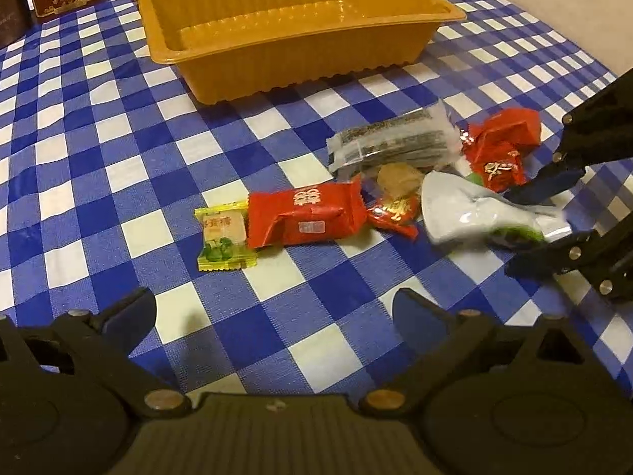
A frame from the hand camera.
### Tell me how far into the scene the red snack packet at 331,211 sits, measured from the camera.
About 7.6 inches.

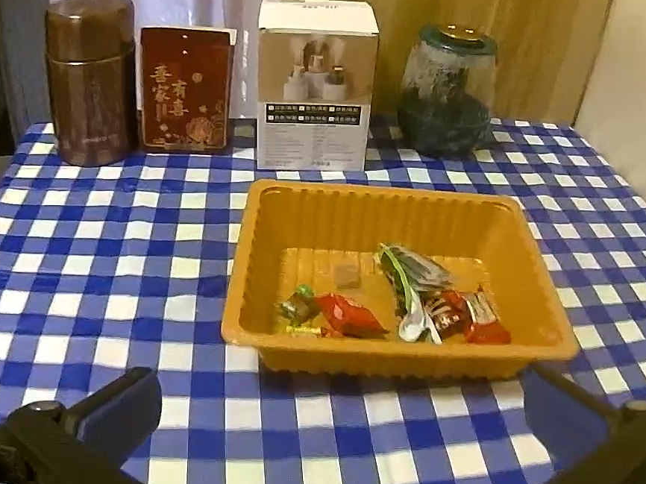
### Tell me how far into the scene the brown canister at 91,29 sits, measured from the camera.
About 21.6 inches.

